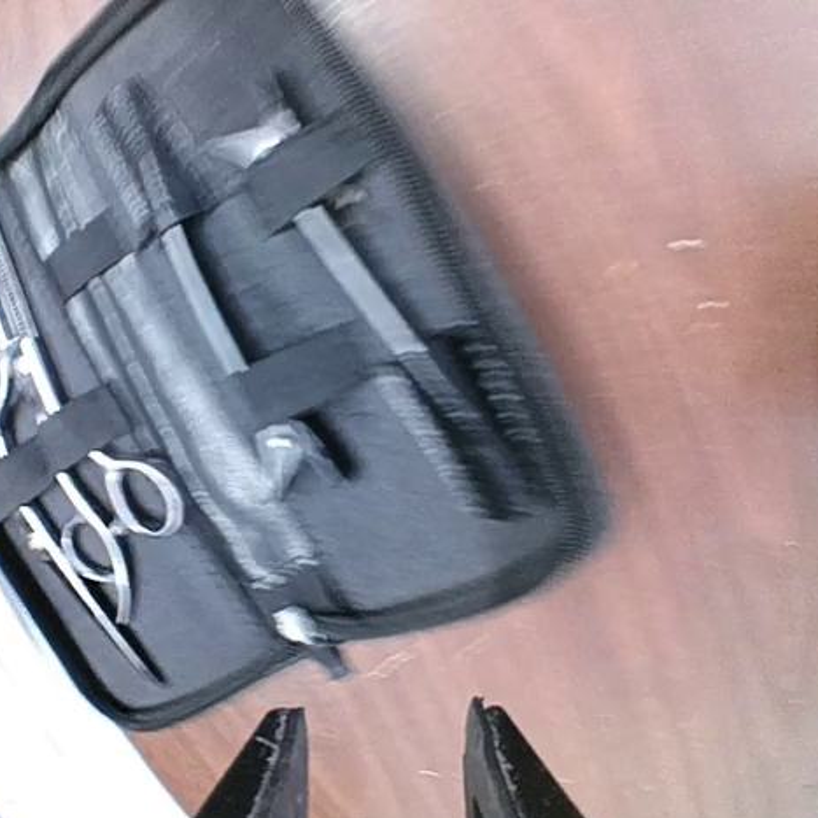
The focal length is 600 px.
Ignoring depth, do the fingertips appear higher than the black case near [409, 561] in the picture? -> no
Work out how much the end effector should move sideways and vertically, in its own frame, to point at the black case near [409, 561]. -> right 8 mm and down 25 mm
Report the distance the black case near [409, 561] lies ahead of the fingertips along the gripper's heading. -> 83 mm
